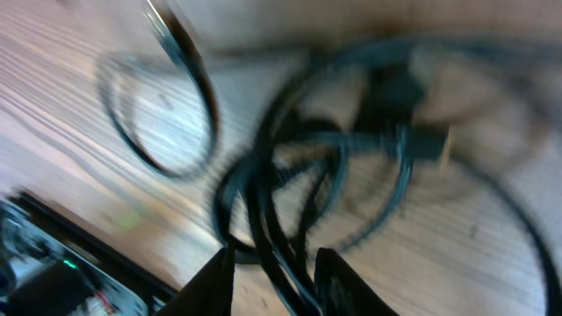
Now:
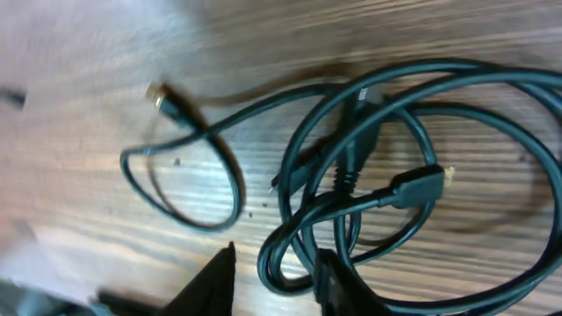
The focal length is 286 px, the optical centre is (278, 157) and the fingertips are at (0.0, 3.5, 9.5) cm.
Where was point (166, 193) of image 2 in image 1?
[136, 124]
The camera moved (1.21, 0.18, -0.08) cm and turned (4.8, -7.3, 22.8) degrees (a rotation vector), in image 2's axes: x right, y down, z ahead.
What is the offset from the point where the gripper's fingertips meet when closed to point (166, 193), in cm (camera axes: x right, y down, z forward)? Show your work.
Match in image 1: (136, 124)
Lens distortion: small
Without the rotation = (136, 124) rotated by (-4.8, 7.3, -22.8) degrees = (181, 196)
Parallax in x = 181 - 166 = 15 px
Pixels from centre = 181 - 278 = -97 px
Depth = (focal length × move right - pixels from centre × move ahead) / parallax = (286 × 1.21 - (-97) × (-0.08)) / 15 = (346.06 - 7.76) / 15 = 338.3 / 15 = 22.6 cm
Right of the camera = (x - centre x) × depth / focal length = (166 - 278) × 22.6 / 286 = -8.9 cm
Down from the camera = (y - centre y) × depth / focal length = (193 - 157) × 22.6 / 286 = 2.8 cm
From the fingertips = (right, down, depth) - fingertips = (-8.9, 2.8, 22.6) - (0.0, 3.5, 9.5) = (-8.9, -0.7, 13.1) cm
Would the fingertips close on that exact spot? no
